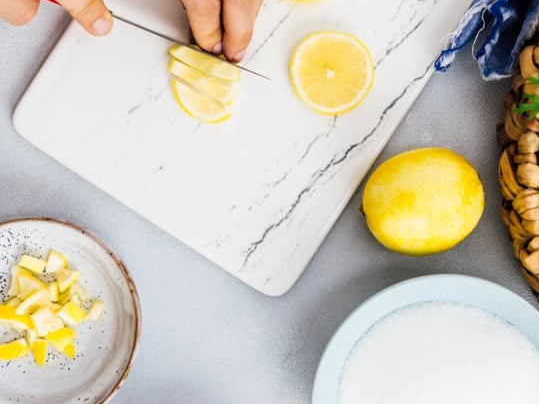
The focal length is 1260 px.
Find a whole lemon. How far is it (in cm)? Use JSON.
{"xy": [423, 200], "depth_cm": 77.4}
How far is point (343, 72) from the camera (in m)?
0.81
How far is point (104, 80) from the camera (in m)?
0.82
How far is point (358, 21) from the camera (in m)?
0.83
